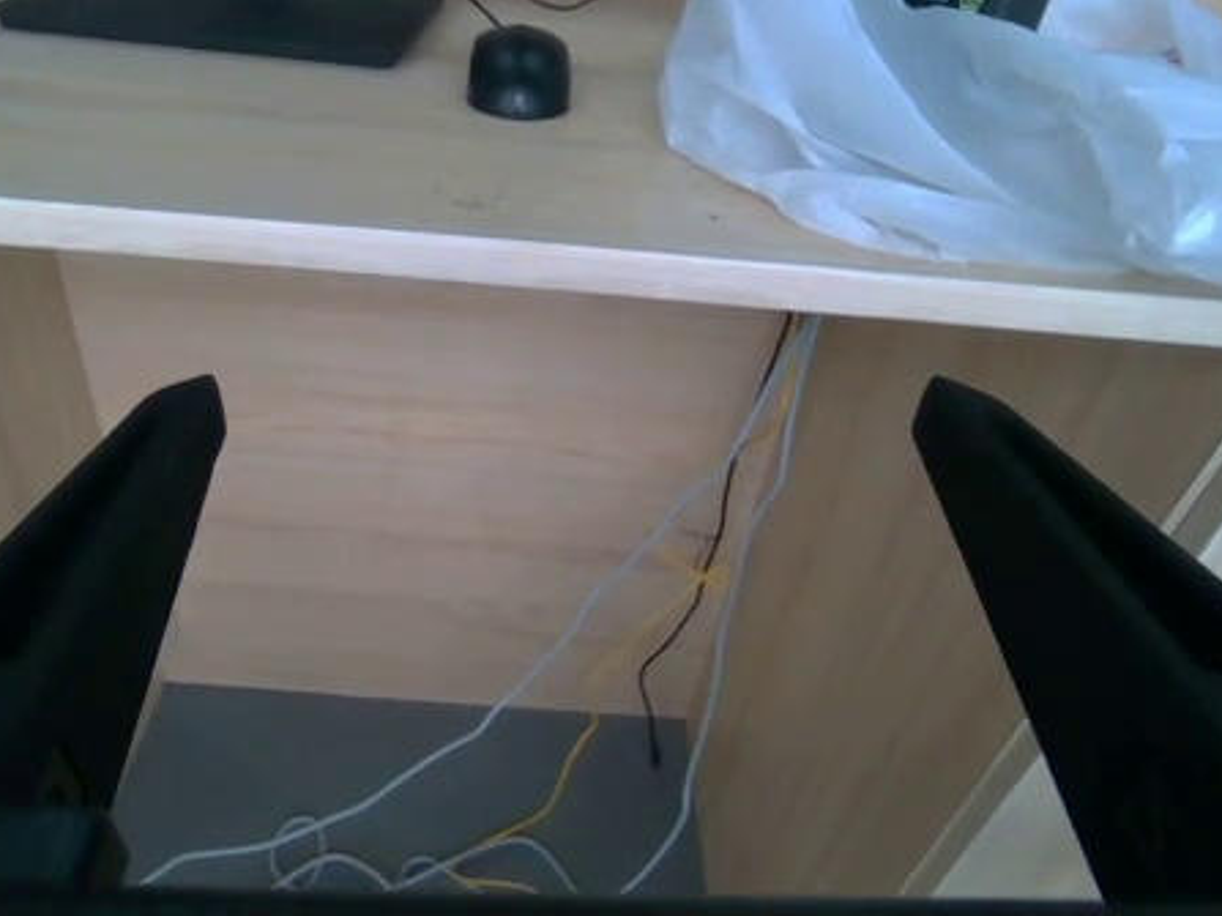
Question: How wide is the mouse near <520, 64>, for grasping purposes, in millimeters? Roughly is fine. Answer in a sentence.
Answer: The real-world width of the mouse near <520, 64> is close to 46 mm.

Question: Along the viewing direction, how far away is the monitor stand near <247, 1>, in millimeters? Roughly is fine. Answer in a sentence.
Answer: The depth of the monitor stand near <247, 1> is 505 mm.

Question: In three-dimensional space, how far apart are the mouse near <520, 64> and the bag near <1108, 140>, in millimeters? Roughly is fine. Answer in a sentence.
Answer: A string stretched from the mouse near <520, 64> to the bag near <1108, 140> would measure 244 mm.

